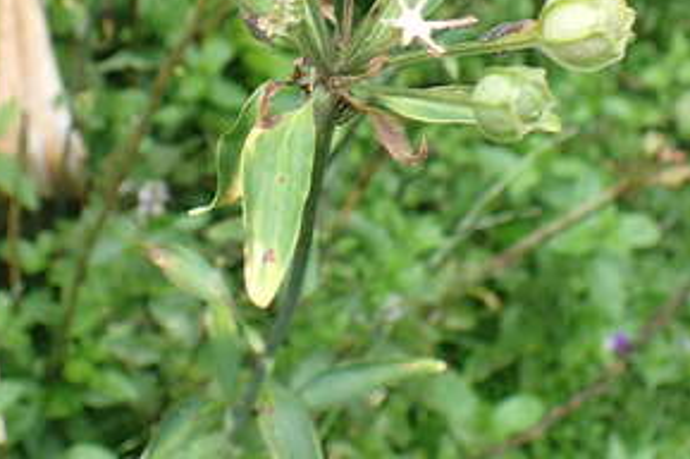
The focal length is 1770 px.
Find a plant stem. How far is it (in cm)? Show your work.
Position in the image: (297, 259)
Opposite edges: (239, 431), (335, 99)
Size in pixels = √((335 − 239)² + (431 − 99)²) = 346 px
True size ≈ 8.9 cm
Depth = focal length × true size / size in pixels = 1770 × 8.9 / 346 = 45.5 cm
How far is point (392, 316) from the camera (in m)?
0.73
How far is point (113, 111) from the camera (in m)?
0.78
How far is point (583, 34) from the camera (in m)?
0.44
